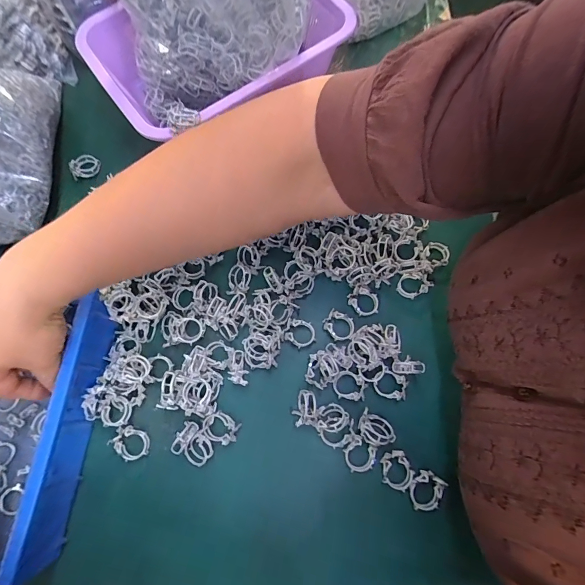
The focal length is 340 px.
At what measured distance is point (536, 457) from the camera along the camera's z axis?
19.9 centimetres

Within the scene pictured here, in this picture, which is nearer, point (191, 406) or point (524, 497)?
point (524, 497)

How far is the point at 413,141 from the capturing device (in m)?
0.17

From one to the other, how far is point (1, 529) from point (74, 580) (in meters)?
0.08

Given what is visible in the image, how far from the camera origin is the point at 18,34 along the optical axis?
15.56 inches

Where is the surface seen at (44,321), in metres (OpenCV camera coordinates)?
(-0.167, 0.019, 0.232)

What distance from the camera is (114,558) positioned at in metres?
0.28

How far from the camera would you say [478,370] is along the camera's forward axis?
25.9 centimetres

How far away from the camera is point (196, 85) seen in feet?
1.22

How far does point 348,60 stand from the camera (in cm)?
47.4

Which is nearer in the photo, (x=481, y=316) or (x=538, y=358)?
(x=538, y=358)

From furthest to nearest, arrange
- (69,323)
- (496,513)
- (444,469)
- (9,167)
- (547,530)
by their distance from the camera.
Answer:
(9,167) > (444,469) > (69,323) > (496,513) > (547,530)

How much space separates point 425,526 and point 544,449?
5.93 inches

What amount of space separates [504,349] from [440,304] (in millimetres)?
120

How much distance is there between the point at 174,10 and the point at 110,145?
177mm

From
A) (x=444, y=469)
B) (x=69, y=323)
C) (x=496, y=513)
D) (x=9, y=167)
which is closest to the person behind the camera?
(x=496, y=513)

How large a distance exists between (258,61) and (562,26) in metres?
0.28

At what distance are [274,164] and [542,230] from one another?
15.7 centimetres

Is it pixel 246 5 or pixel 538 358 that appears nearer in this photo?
pixel 538 358

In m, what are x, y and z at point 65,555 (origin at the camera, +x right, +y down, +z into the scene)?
(-0.188, 0.218, 0.285)

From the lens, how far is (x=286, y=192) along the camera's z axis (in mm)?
226

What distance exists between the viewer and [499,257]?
225 mm

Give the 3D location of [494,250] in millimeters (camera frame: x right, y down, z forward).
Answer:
(134, -28, 229)
